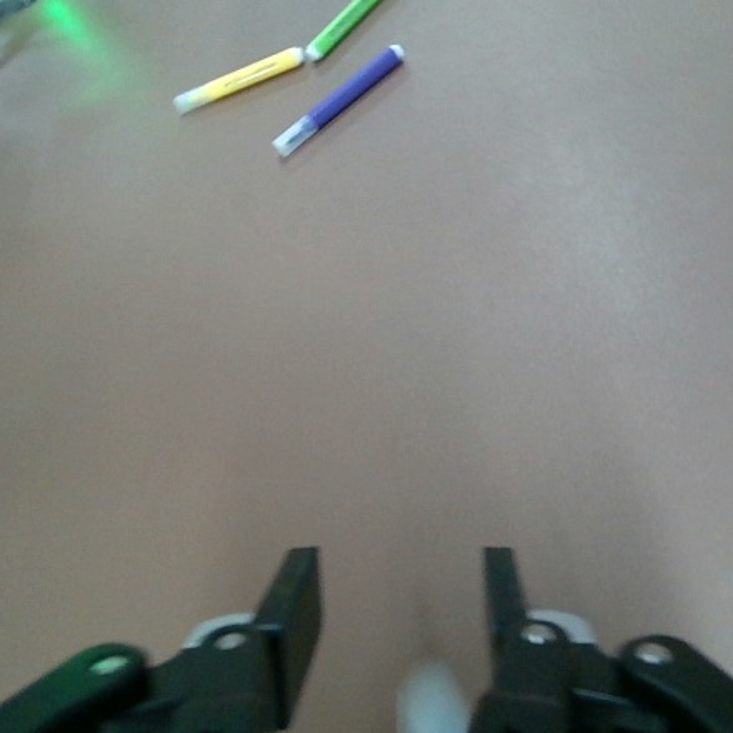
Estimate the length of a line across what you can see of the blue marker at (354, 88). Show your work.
Actual span ≈ 13.4 cm
Edges: (277, 151), (402, 49)
Span in the image = √((402 − 277)² + (151 − 49)²) = 161 px
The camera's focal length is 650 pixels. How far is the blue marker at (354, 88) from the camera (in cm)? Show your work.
Depth = focal length × actual span / span in the image = 650 × 13.4 / 161 = 54.1 cm
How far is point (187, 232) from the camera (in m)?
0.517
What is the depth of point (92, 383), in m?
0.462
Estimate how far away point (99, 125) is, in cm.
65.4
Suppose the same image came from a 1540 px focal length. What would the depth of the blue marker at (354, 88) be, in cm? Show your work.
Depth = focal length × actual span / span in the image = 1540 × 13.4 / 161 = 128.2 cm
